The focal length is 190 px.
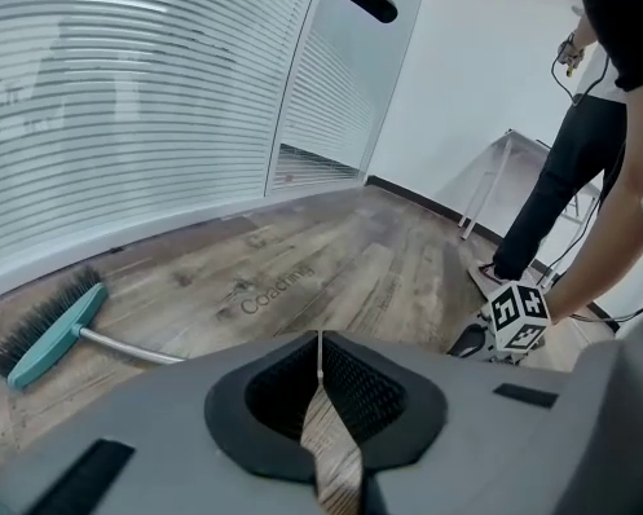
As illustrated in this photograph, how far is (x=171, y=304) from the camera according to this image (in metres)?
0.311

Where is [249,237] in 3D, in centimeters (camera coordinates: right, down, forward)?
(-21.4, -5.7, 55.4)

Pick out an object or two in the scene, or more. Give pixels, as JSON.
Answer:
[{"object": "blind-covered wall", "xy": [98, 100]}]

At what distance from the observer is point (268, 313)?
14.52 inches

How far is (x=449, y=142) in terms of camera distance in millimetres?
1325

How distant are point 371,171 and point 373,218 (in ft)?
3.172

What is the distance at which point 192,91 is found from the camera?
324mm

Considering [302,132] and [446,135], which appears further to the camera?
[446,135]

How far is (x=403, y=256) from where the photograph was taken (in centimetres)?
72.9

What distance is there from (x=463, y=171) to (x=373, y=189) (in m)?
0.834

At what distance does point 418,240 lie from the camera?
930mm

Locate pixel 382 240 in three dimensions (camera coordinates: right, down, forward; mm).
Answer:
(256, -71, 799)

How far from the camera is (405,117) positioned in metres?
1.357

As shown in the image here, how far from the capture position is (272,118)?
0.568 metres

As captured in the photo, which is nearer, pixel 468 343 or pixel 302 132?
pixel 468 343

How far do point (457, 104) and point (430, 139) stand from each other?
39.1cm

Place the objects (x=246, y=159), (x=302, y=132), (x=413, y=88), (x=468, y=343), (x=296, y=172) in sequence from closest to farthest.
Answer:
1. (x=468, y=343)
2. (x=246, y=159)
3. (x=302, y=132)
4. (x=296, y=172)
5. (x=413, y=88)

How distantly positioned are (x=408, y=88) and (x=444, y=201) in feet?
3.448
